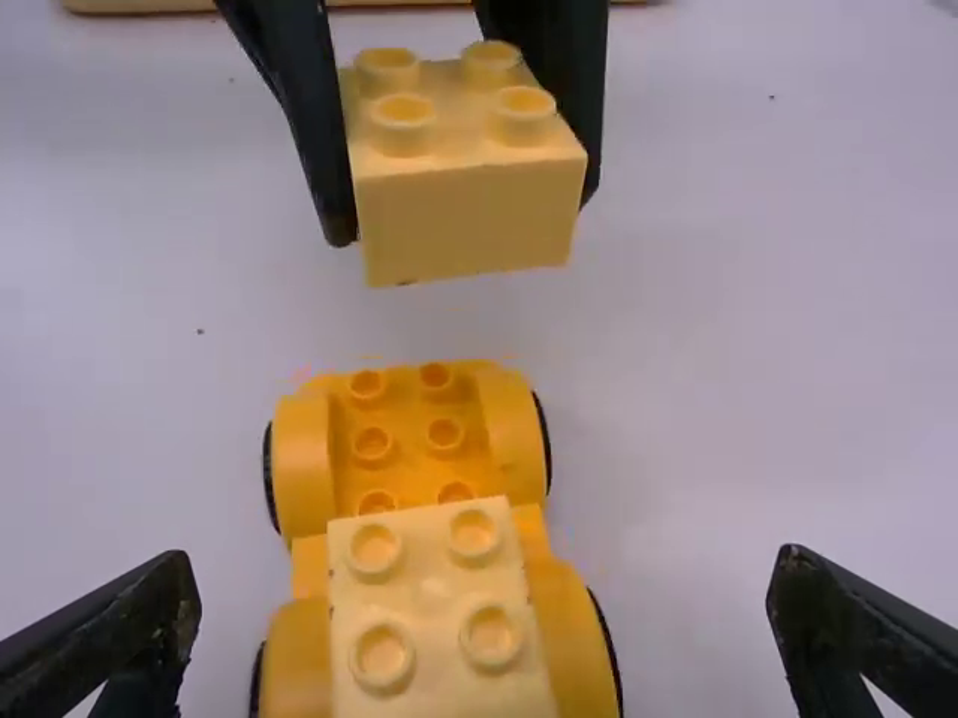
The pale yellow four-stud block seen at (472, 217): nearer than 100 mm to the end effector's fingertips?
Yep.

